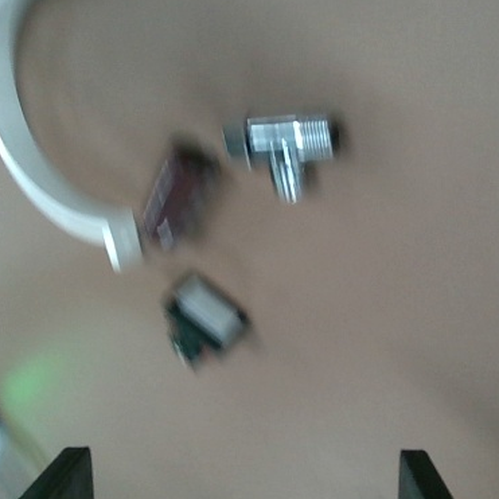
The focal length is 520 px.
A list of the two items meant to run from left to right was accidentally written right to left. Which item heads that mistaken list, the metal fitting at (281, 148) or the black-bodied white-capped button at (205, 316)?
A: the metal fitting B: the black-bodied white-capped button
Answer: A: the metal fitting
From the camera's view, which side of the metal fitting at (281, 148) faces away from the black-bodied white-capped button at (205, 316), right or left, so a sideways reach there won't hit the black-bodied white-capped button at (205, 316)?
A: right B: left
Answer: A: right
